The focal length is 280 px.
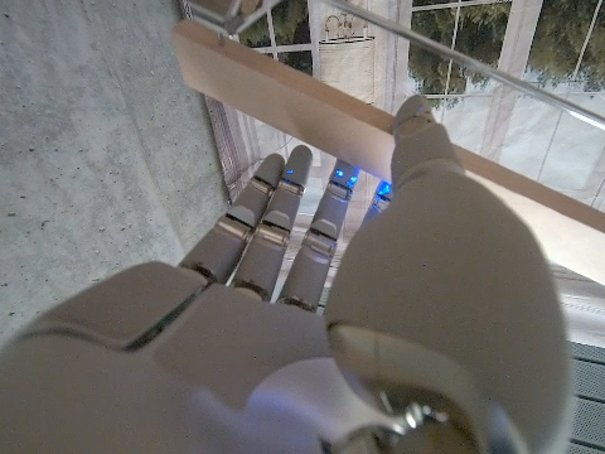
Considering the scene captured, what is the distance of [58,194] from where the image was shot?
0.504m

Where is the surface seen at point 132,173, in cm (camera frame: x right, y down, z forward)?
(-35.5, -10.3, 62.4)

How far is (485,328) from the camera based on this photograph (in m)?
0.039

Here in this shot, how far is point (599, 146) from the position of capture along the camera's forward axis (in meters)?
0.464

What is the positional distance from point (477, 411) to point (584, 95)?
646mm

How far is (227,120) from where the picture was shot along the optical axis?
0.741m

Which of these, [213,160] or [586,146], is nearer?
[586,146]

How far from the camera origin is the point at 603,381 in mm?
1180

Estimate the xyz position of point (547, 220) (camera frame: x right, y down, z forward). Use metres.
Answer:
(0.115, -0.003, 0.123)

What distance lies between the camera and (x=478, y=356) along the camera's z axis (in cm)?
3.8

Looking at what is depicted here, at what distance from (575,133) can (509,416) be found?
2.153 ft

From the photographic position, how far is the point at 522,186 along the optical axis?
124 millimetres

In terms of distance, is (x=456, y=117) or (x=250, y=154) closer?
(x=456, y=117)

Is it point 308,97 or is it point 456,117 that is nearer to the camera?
point 308,97

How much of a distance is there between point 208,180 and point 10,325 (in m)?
0.502

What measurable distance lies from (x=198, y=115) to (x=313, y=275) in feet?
2.542

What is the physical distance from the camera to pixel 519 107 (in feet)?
1.592
